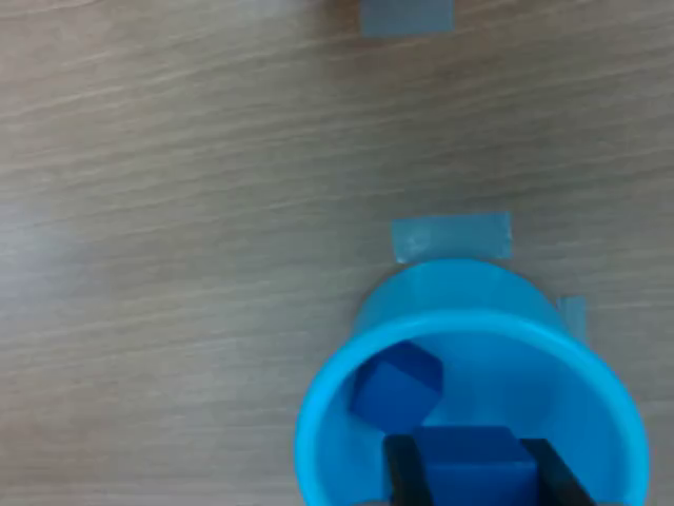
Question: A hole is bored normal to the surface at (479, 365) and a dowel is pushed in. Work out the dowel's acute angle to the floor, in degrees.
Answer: approx. 88°

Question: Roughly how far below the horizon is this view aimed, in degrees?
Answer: approx. 70°

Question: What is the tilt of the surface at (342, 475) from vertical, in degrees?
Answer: approx. 2°

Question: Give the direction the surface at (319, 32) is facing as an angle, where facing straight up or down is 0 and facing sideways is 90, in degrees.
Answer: approx. 0°

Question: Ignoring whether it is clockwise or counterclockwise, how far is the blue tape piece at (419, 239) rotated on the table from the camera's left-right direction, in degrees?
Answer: approx. 6°

